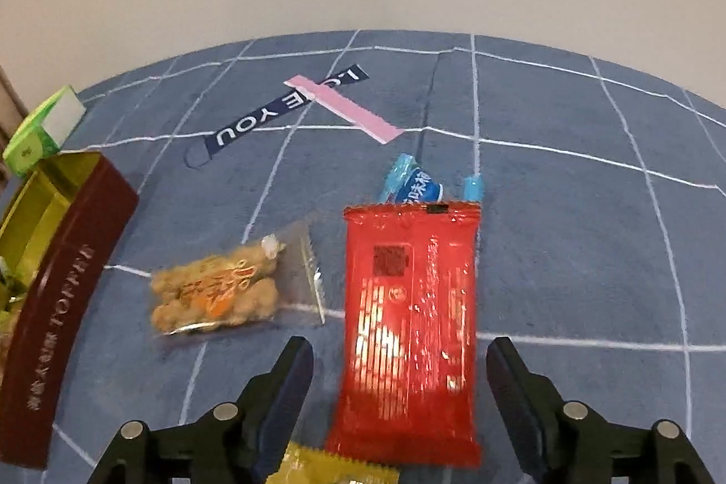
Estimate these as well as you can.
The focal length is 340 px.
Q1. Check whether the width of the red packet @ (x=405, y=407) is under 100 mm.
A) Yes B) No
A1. A

